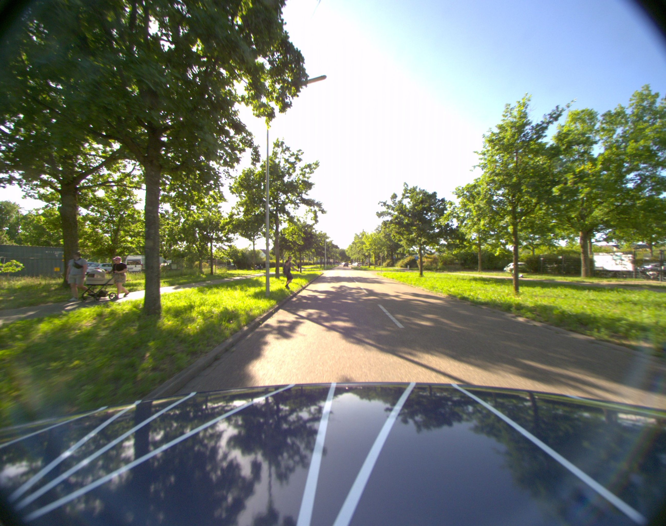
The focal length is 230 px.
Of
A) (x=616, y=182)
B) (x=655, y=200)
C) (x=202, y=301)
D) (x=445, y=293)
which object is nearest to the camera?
(x=202, y=301)

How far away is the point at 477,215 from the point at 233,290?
13341 millimetres

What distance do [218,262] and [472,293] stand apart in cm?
2865

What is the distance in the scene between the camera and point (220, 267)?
31130 millimetres

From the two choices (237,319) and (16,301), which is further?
(16,301)

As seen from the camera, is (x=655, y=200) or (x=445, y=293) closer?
(x=445, y=293)

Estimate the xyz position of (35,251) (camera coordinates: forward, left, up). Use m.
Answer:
(19.37, 24.74, 1.15)

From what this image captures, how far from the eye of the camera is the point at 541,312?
24.3 ft

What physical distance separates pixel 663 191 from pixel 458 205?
12.0 meters

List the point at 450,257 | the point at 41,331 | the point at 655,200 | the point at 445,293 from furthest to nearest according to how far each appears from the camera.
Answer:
the point at 450,257 > the point at 655,200 > the point at 445,293 > the point at 41,331

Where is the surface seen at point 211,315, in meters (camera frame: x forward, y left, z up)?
(6.81, 3.57, -1.45)

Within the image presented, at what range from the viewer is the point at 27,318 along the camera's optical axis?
643cm

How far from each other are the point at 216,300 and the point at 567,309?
12341 mm

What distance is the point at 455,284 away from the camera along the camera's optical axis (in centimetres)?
1690

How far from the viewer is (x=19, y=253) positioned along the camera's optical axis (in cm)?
1854

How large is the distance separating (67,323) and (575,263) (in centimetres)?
3614

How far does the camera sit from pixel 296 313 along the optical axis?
7.88 m

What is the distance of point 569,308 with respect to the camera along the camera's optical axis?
755cm

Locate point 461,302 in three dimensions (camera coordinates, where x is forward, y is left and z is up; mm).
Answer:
(9840, -5343, -1531)

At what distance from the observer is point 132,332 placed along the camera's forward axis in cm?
508

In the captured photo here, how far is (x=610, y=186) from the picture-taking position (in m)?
13.3

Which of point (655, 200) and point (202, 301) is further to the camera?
point (655, 200)

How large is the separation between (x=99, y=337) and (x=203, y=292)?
6.56 metres
